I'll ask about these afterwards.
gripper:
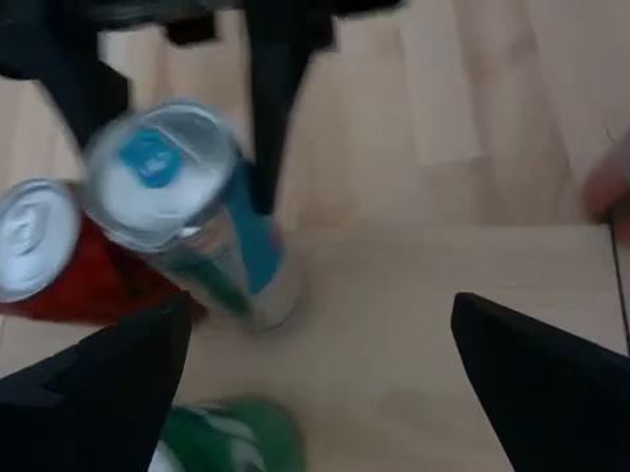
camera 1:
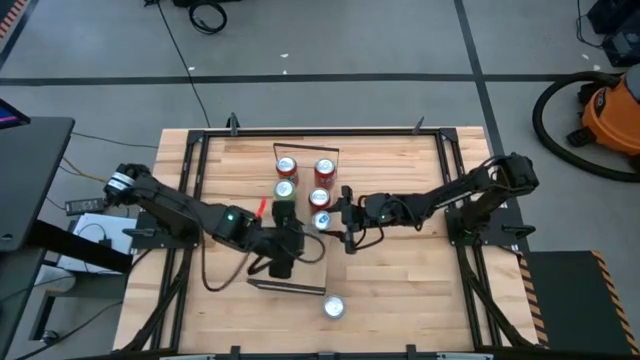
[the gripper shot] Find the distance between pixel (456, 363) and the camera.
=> 23.0 cm
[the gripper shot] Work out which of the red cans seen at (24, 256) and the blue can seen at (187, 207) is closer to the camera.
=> The blue can
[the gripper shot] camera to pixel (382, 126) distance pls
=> 33.0 cm
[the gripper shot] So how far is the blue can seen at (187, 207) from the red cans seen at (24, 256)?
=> 9.1 cm
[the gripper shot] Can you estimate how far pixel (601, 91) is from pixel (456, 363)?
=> 21.4 cm
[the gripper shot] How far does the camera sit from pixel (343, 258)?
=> 26.2 cm
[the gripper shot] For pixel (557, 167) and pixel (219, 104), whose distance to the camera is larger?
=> Pixel (219, 104)
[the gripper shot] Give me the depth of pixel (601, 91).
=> 29.7 cm
